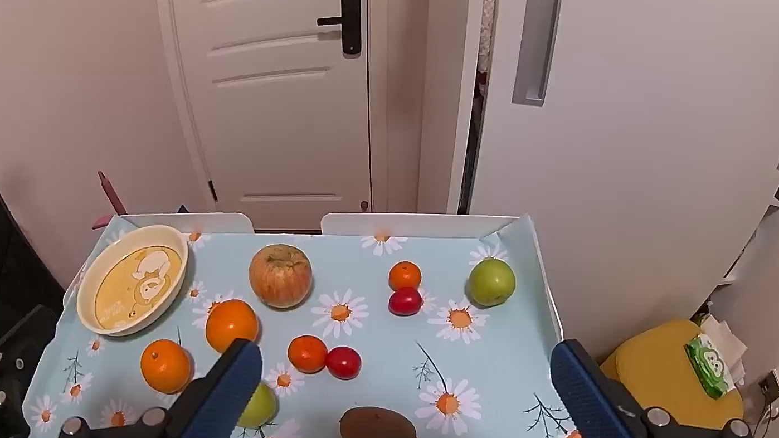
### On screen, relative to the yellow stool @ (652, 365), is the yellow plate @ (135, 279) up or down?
up

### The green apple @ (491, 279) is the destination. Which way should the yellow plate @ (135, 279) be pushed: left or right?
right

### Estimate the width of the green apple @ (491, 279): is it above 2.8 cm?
yes

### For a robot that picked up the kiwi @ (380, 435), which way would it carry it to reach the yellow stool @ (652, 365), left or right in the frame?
right

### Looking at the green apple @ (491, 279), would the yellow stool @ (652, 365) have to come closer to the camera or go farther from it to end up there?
closer

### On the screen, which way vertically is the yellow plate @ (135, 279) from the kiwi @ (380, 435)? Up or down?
up

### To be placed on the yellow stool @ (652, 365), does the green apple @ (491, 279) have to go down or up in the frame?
down

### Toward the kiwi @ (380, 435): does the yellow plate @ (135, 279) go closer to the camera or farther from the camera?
closer

